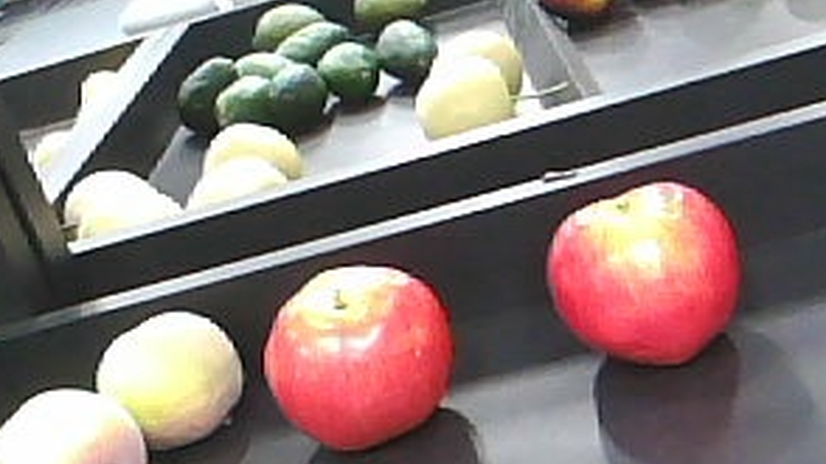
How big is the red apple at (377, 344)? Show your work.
Physical size ≈ 9.7 cm
Endpoints: (277, 395), (445, 311)
Size in pixels = √((445 - 277)² + (395 - 311)²) = 188 px
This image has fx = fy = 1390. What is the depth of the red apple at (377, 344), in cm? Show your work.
Depth = focal length · physical size / size in pixels = 1390 · 9.7 / 188 = 71.7 cm
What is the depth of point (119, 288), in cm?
94.7
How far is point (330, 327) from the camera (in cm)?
70.3
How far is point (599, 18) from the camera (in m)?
1.373
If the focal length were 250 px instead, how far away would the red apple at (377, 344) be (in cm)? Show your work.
Depth = focal length · physical size / size in pixels = 250 · 9.7 / 188 = 12.9 cm
